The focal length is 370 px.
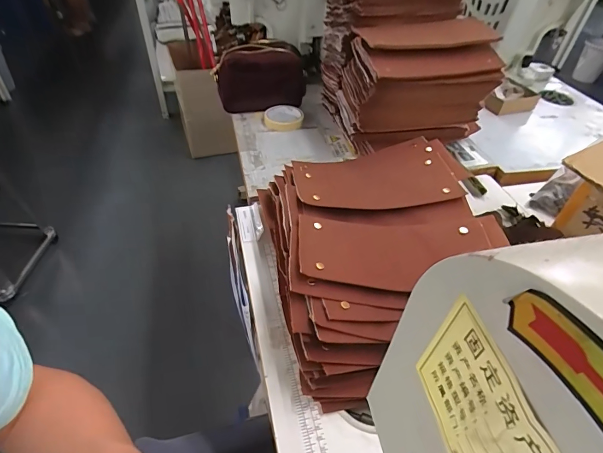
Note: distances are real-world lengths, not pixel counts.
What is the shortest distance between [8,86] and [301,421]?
235.2 cm

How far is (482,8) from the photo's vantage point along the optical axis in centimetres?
93.3

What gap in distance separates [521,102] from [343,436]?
883mm

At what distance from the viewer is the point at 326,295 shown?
0.42m

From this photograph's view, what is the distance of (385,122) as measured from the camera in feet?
2.25

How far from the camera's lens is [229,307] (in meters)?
1.55

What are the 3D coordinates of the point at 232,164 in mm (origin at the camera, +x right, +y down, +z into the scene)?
(-322, -288, 1703)

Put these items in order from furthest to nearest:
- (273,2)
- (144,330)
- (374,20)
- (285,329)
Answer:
(144,330), (273,2), (374,20), (285,329)

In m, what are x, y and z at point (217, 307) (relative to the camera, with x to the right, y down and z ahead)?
(-0.353, 0.340, 1.538)

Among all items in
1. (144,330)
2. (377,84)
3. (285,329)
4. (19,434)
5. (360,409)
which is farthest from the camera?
(144,330)

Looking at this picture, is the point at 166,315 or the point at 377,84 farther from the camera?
the point at 166,315

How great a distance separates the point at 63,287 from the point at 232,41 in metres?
1.11

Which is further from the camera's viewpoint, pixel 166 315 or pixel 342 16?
pixel 166 315

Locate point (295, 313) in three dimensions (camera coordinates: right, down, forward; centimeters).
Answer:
(-0.6, 9.8, 40.9)

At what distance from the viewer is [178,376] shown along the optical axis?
1488 mm

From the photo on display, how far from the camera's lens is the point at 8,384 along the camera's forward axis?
301 mm

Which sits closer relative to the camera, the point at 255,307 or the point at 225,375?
the point at 255,307

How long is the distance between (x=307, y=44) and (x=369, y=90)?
1.272ft

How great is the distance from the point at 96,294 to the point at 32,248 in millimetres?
276

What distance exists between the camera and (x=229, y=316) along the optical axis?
1.55m

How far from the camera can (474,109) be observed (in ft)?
2.31

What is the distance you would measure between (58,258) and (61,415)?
1330mm

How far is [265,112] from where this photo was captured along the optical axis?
2.688 feet
